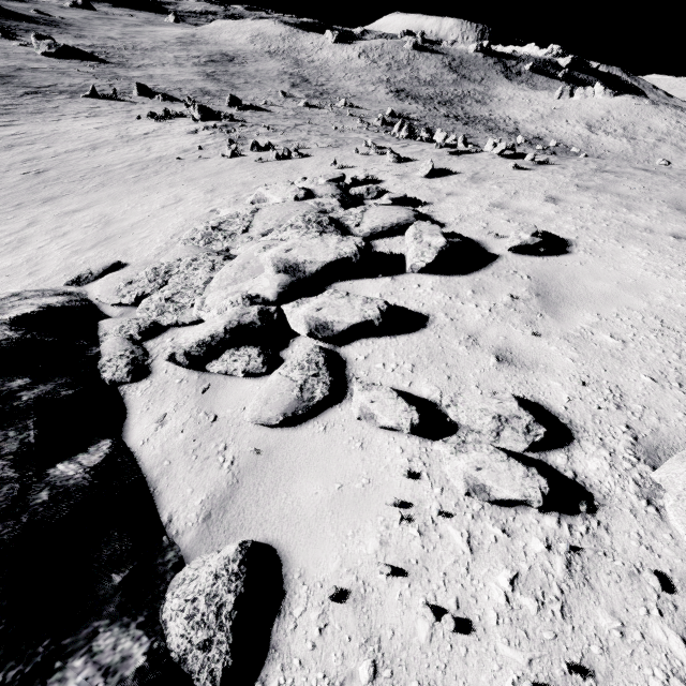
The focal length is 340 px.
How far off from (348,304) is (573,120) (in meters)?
77.5

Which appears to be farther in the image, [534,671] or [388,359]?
[388,359]

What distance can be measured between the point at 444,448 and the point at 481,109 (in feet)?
268

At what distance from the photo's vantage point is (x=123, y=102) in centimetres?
3534

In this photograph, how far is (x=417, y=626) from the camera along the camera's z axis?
6.35ft

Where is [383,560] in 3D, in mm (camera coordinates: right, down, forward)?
(260, 1403, 2217)

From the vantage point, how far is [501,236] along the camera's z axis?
5.66m

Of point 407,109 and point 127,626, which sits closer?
point 127,626

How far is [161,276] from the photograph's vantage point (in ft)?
19.1

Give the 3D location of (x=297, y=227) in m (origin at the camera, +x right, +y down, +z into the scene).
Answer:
(-0.80, -2.03, 6.04)

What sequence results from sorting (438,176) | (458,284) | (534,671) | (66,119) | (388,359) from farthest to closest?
1. (66,119)
2. (438,176)
3. (458,284)
4. (388,359)
5. (534,671)

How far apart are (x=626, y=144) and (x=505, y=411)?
68.1 m

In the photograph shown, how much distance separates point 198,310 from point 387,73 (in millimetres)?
96741

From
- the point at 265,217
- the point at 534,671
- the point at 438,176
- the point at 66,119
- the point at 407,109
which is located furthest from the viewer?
the point at 407,109

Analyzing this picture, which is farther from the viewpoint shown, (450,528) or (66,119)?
(66,119)

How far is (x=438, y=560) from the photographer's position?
2160 millimetres

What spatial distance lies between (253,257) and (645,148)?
218ft

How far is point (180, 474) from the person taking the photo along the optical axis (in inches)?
118

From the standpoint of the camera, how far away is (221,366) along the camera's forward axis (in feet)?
12.7

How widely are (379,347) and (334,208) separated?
4253 mm

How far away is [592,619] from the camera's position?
1826 millimetres

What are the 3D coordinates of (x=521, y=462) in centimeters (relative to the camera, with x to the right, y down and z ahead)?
(122, 82, 234)

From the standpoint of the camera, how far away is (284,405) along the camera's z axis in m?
3.20
